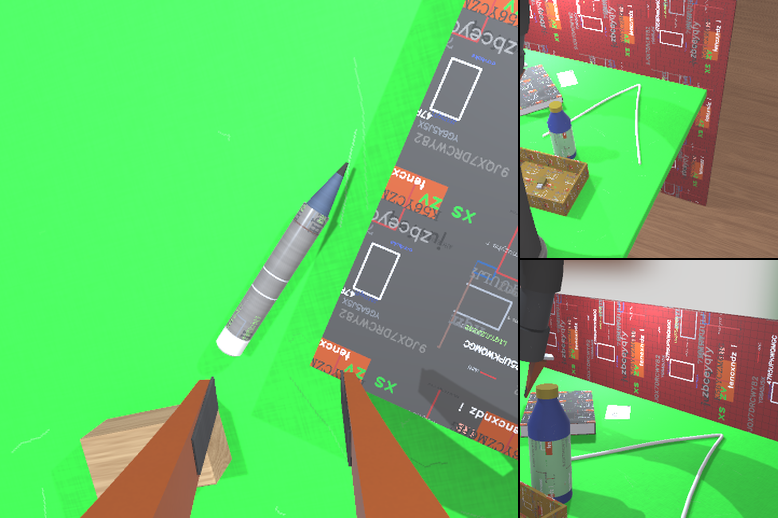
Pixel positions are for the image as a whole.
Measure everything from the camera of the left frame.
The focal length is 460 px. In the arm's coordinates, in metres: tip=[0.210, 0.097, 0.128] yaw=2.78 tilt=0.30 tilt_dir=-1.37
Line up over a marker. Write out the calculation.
Marker: pixel (279, 267)
Where the gripper would land: (323, 316)
Gap right in the picture ≈ -0.014 m
Gap up in the picture ≈ 0.022 m
Picture right, in the arm's axes = (cos(yaw), sin(yaw)) = (cos(2.78), sin(2.78)) = (-0.935, 0.354)
Picture up, in the arm's axes = (-sin(yaw), cos(yaw)) = (-0.354, -0.935)
Move = gap right × picture right + gap up × picture up = -0.014 × (-0.935, 0.354) + 0.022 × (-0.354, -0.935) = (0.005, -0.026) m
New position = tip + move = (0.210, 0.097) + (0.005, -0.026) = (0.215, 0.071) m
Distance to move = √(0.005² + (-0.026)²) = 0.026 m
Lined up to begin with (within 0.02 m)? 0.026 ≥ 0.02, so no
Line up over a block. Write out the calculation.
Block: pixel (129, 439)
Where the gripper would land: (323, 316)
Gap right in the picture ≈ -0.077 m
Gap up in the picture ≈ -0.045 m
Picture right, in the arm's axes = (cos(yaw), sin(yaw)) = (cos(2.78), sin(2.78)) = (-0.935, 0.354)
Picture up, in the arm's axes = (-sin(yaw), cos(yaw)) = (-0.354, -0.935)
Move = gap right × picture right + gap up × picture up = -0.077 × (-0.935, 0.354) + (-0.045) × (-0.354, -0.935) = (0.088, 0.015) m
New position = tip + move = (0.210, 0.097) + (0.088, 0.015) = (0.298, 0.112) m
Distance to move = √(0.088² + 0.015²) = 0.089 m
Lined up to begin with (within 0.02 m)? 0.089 ≥ 0.02, so no
